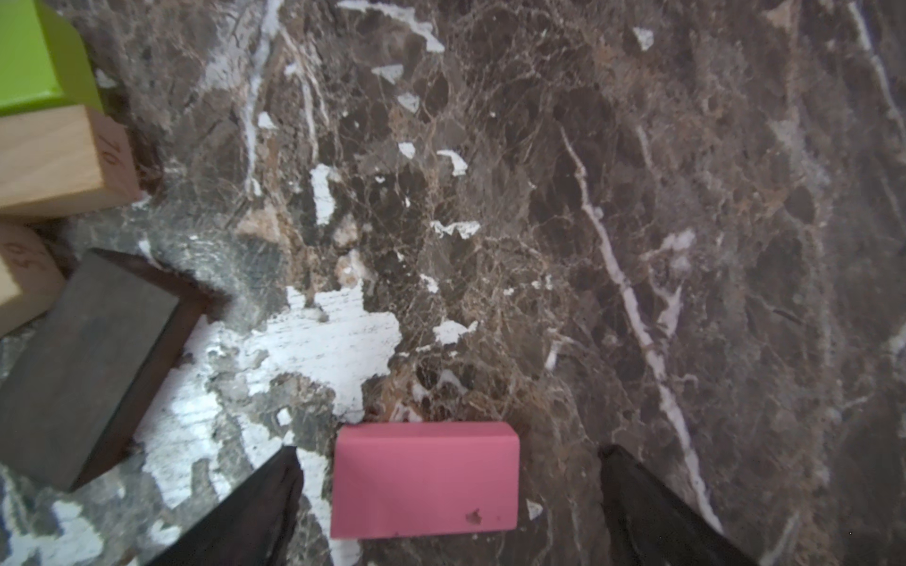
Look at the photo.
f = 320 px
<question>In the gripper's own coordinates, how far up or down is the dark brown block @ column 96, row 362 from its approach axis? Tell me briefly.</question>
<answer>It's 2.8 cm up in the gripper's frame.</answer>
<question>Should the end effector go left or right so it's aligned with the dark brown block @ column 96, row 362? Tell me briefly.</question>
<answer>The answer is left.</answer>
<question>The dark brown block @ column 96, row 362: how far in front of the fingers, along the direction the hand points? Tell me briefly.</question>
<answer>Approx. 0.9 cm.</answer>
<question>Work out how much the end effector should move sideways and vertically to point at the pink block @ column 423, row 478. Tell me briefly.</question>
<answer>Jog 0.9 cm left and 0.9 cm down.</answer>
